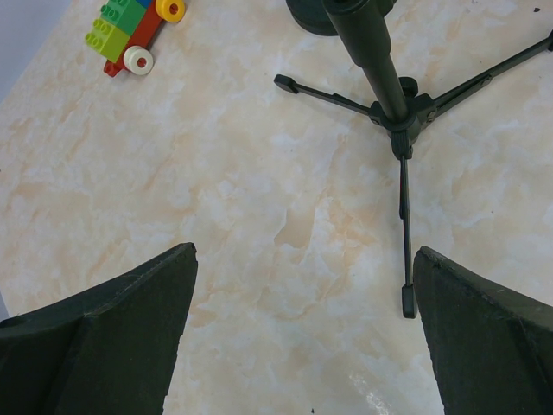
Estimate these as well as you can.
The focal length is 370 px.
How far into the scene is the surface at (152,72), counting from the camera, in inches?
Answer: Roughly 16.1 in.
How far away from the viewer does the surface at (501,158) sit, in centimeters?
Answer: Roughly 23.4 cm.
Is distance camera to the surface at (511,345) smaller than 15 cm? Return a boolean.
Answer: True
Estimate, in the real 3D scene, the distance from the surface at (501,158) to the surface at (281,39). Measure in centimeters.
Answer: Roughly 21.1 cm.
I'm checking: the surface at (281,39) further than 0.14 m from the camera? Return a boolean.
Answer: True
